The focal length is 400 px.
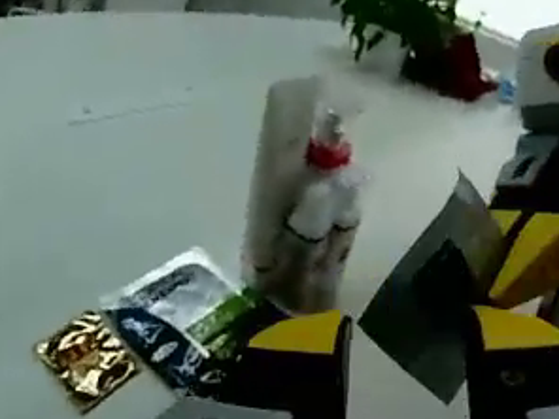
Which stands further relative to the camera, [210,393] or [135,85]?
[135,85]

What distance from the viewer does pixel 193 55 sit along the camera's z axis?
813 mm

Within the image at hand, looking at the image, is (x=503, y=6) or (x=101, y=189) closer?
(x=101, y=189)

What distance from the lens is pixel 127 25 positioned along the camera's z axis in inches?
35.52

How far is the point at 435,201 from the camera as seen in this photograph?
0.53 meters

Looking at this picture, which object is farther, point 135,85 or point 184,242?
point 135,85

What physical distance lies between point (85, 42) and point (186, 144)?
17.85 inches

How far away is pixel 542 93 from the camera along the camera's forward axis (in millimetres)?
178

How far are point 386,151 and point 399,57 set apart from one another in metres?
0.54

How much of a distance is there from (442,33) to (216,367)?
98.0 cm

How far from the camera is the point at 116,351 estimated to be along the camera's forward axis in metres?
0.27

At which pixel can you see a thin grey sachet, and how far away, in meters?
[429,280], 0.119 meters

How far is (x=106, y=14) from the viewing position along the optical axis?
945 mm

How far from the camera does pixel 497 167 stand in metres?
0.67

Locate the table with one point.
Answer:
[4,167]

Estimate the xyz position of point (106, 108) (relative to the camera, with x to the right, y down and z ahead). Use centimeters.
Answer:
(-26.4, -12.9, 54.3)

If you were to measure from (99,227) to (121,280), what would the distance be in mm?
69

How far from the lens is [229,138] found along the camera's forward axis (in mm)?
555

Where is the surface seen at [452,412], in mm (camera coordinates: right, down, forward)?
(116, 164, 262)
